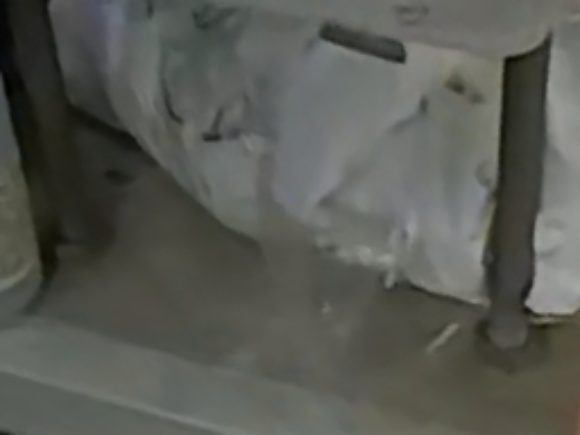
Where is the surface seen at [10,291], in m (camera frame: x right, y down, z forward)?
(-0.148, 0.039, 0.754)

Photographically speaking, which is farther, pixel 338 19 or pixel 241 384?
pixel 241 384

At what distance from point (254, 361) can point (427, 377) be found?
0.095 metres

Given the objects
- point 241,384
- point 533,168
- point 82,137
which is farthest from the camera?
point 82,137

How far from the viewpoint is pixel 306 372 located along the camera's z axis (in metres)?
0.727

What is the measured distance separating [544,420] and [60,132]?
343mm

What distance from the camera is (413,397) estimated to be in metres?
0.693

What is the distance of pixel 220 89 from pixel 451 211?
135 millimetres

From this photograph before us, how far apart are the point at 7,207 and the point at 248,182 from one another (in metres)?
0.124

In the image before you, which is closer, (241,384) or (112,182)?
(241,384)

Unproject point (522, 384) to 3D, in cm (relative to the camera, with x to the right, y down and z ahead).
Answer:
(11.8, 8.5, 71.4)

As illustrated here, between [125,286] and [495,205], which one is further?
[125,286]

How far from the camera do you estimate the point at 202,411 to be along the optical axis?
710 mm

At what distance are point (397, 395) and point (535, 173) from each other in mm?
133

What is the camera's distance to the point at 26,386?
0.737m

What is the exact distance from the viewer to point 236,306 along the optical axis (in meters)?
0.775

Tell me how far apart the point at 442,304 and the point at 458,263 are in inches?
2.89

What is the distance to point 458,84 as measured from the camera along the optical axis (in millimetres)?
699

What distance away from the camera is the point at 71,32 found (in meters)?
0.850

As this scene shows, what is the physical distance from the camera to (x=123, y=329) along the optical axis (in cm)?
75.8

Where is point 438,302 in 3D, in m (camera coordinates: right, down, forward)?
(0.079, 0.045, 0.746)

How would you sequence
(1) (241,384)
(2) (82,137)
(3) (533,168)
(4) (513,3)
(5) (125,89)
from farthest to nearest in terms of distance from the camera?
(2) (82,137), (5) (125,89), (1) (241,384), (3) (533,168), (4) (513,3)

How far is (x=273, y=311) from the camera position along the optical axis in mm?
770
